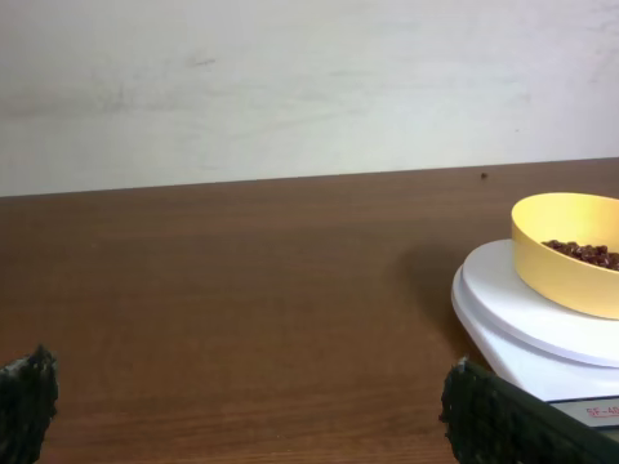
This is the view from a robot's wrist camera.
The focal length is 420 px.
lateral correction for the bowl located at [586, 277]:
Right.
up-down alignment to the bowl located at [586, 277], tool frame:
71 millimeters down.
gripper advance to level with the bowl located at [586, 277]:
156 millimeters.
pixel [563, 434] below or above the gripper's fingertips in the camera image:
Below.
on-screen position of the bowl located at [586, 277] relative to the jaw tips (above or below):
Above.
